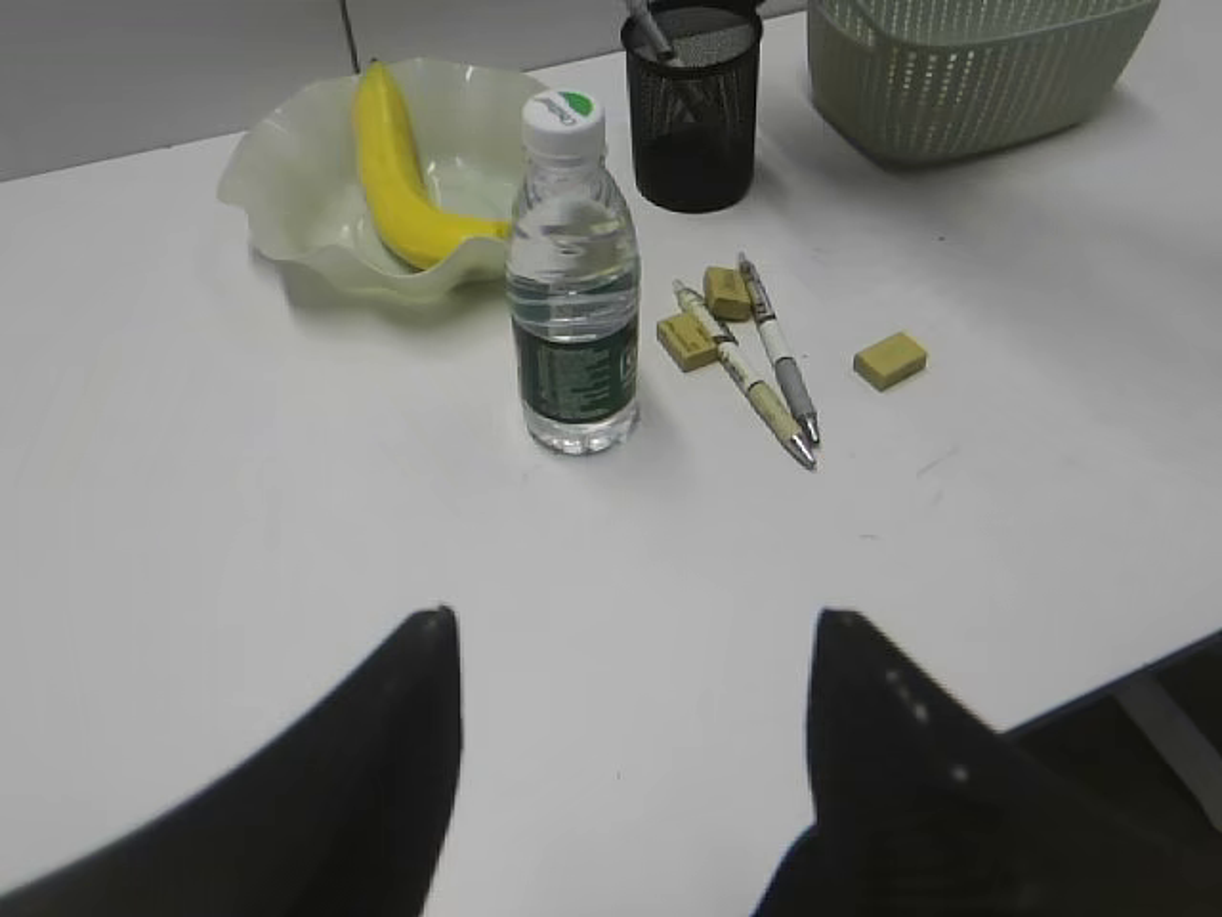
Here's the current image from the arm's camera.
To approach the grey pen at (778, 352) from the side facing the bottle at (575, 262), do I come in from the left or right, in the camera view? Left.
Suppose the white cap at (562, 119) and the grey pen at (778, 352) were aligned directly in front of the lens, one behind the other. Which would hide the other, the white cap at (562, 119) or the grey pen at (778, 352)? The white cap.
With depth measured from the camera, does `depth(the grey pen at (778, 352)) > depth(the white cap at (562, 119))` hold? Yes.
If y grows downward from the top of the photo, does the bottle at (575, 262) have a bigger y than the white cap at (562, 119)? Yes.
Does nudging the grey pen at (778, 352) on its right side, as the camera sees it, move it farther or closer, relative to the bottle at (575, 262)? Closer.
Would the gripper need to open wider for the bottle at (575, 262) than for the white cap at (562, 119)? Yes.
